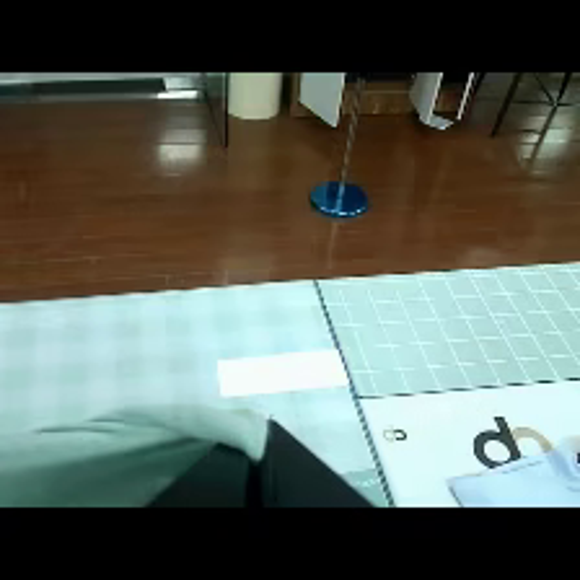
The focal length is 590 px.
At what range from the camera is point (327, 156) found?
1561 mm

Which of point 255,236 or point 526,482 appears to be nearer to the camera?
point 526,482

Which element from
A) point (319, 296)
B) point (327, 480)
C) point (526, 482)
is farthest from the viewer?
point (319, 296)

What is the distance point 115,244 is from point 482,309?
737mm

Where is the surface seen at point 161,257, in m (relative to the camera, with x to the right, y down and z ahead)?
(-0.187, -0.134, 1.229)

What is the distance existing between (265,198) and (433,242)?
0.400 metres

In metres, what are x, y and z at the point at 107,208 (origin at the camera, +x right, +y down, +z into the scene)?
(-0.327, -0.258, 1.346)

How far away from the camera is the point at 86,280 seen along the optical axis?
116.4 cm

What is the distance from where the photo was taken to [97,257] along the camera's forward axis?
1.217 metres

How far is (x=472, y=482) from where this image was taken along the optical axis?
782 millimetres

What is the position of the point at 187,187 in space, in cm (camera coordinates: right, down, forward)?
(-15.4, -32.4, 142.6)

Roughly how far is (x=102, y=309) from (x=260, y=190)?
2.009 feet

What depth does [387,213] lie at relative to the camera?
138.6cm

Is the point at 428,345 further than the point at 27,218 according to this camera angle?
No

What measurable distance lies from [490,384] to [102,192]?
95.2 centimetres

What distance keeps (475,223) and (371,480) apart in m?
0.815

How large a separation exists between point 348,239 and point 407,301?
1.050 feet

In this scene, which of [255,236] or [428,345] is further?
[255,236]

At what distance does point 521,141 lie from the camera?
1670 millimetres

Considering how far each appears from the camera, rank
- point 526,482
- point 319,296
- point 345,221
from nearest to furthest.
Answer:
point 526,482 < point 319,296 < point 345,221

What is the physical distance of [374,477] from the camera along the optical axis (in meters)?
0.786

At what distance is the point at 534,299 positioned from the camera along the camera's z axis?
1050mm

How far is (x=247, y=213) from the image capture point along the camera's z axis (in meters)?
1.360
